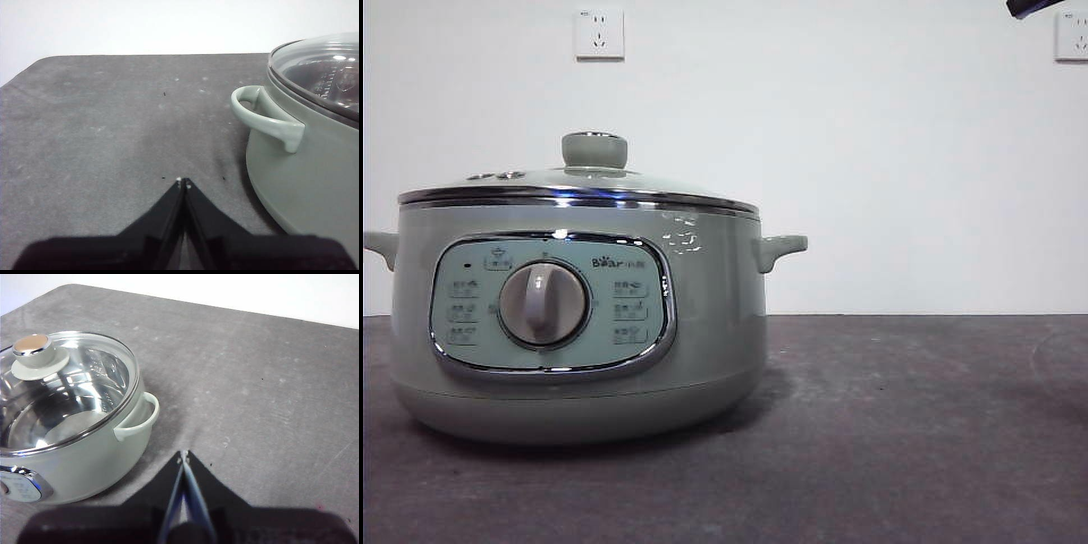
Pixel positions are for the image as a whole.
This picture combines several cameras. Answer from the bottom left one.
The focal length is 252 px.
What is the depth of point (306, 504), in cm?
34.7
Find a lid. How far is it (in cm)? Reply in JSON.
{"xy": [61, 398], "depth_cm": 44.4}
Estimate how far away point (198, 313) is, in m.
0.741
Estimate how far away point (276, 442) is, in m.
0.420
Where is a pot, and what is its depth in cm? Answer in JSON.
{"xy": [84, 454], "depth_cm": 29.1}
